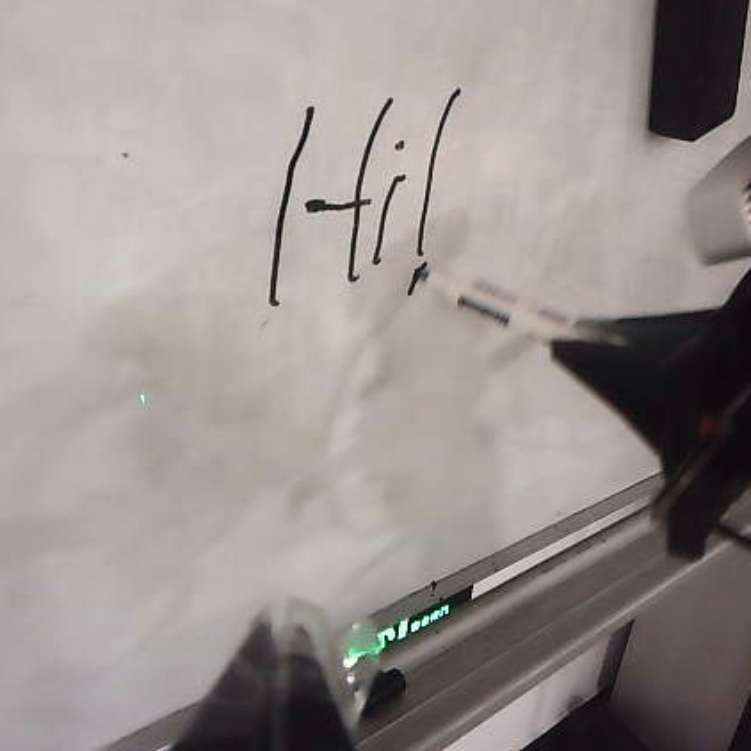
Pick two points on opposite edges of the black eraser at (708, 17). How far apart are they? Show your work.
Actual size ≈ 4.8 cm
Endpoints: (656, 11), (746, 22)
Size in the image = √((746 − 656)² + (22 − 11)²) = 91 px
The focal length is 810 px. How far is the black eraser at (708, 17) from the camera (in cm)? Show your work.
Depth = focal length × actual size / size in the image = 810 × 4.8 / 91 = 42.7 cm
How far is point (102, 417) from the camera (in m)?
0.317
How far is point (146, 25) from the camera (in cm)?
26.7
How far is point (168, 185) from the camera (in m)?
0.295
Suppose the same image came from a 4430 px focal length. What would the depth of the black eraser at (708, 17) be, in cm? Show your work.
Depth = focal length × actual size / size in the image = 4430 × 4.8 / 91 = 233.7 cm
